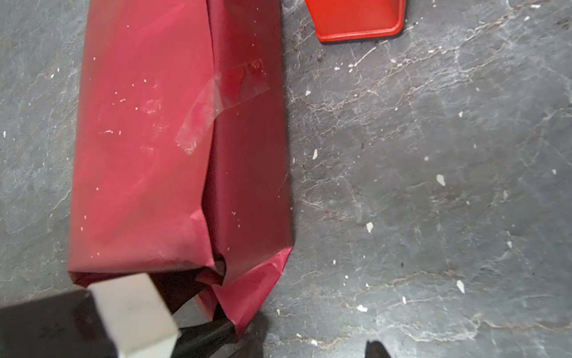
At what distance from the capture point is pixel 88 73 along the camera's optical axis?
22.3 centimetres

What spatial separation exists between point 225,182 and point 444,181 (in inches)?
4.92

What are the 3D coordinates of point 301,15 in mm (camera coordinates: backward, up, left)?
(-237, 120, -13)

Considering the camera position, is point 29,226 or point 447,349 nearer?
point 447,349

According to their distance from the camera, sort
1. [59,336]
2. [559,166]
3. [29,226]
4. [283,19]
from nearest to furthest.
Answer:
[59,336]
[559,166]
[283,19]
[29,226]

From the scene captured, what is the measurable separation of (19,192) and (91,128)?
318 mm

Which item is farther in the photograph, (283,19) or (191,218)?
(283,19)

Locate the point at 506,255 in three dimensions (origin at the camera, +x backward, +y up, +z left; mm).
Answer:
(-149, -39, -118)

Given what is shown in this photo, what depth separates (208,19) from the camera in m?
0.173

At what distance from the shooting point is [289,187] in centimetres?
22.2

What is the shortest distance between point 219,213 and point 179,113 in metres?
0.059

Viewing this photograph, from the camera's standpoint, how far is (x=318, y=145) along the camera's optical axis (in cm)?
21.5

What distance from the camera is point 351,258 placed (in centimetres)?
19.2

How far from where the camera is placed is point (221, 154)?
0.162m

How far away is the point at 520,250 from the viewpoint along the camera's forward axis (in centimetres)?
14.6

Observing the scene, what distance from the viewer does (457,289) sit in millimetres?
159

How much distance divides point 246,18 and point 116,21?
8.7 centimetres

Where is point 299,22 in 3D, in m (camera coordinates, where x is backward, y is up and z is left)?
(-0.238, 0.115, -0.011)

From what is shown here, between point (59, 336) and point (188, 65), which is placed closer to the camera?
point (59, 336)

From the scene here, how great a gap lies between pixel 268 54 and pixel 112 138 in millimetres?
112

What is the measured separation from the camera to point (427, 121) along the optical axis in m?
0.179

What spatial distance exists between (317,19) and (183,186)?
0.430 feet

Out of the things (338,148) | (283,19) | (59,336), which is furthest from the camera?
(283,19)
